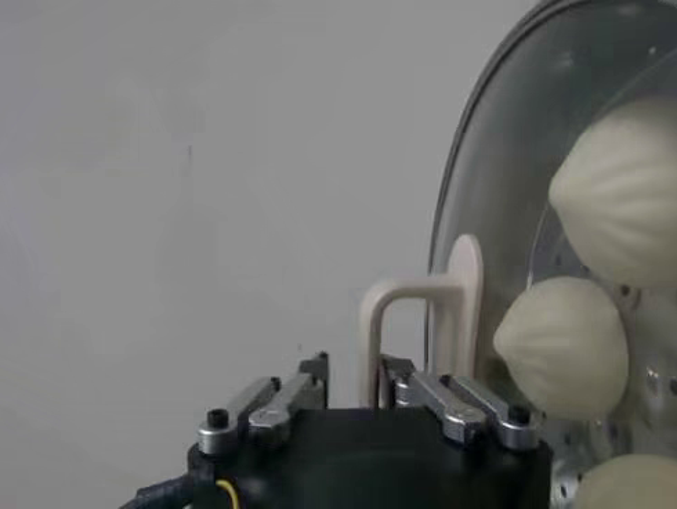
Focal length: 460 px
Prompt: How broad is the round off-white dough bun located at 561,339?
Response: 5.9 centimeters

